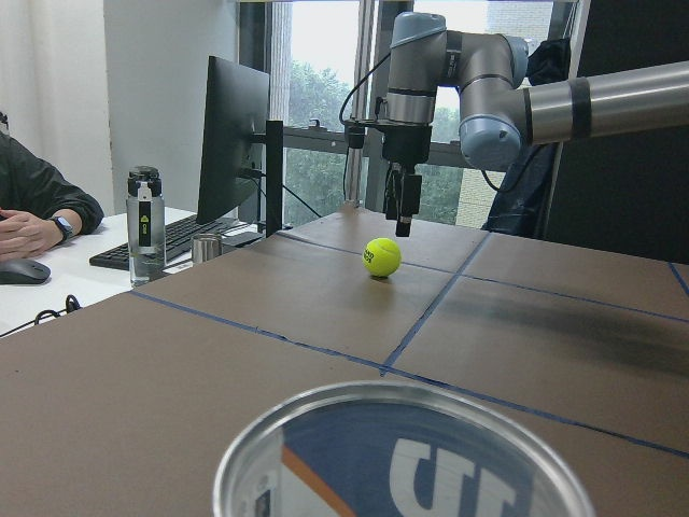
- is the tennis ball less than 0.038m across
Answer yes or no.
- no
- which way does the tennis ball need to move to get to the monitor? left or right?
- left
